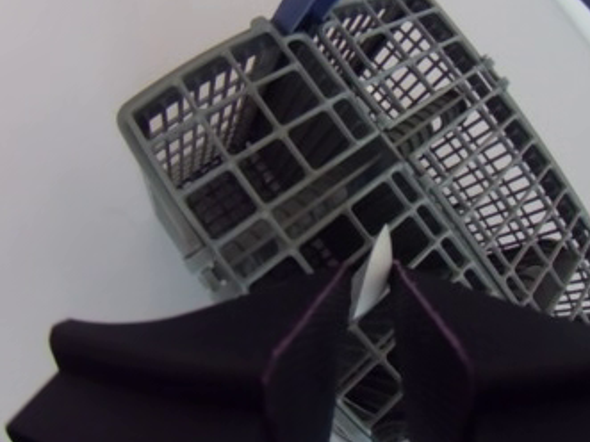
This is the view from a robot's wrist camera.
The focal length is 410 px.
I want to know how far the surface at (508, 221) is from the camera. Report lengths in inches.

Approx. 5.8 inches

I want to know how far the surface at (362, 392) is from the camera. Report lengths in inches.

Approx. 4.6 inches

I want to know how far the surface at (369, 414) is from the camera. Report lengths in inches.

Approx. 4.3 inches

